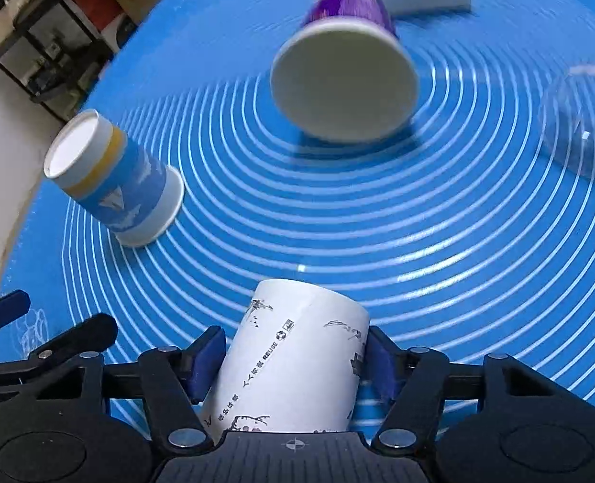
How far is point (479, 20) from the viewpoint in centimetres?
23.4

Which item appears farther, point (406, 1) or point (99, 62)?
point (99, 62)

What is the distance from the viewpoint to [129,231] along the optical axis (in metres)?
0.23

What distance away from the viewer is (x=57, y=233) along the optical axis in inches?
11.39

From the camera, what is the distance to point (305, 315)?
0.12m

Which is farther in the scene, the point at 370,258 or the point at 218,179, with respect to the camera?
the point at 218,179

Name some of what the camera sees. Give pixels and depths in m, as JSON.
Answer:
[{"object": "blue mat", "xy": [440, 222], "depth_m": 0.179}]

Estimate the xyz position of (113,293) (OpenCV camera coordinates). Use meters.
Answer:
(-0.132, 0.037, 0.232)

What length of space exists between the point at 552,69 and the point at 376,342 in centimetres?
24.4

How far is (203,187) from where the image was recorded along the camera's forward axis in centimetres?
24.4

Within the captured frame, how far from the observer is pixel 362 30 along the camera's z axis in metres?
0.15

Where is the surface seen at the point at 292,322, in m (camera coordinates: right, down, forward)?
(-0.001, 0.026, 0.115)

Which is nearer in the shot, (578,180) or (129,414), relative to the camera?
(578,180)

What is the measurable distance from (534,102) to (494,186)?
0.08m

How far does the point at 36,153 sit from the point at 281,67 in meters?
1.37

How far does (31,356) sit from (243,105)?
0.23 meters

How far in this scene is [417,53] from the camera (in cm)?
23.6

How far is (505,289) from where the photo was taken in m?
0.15
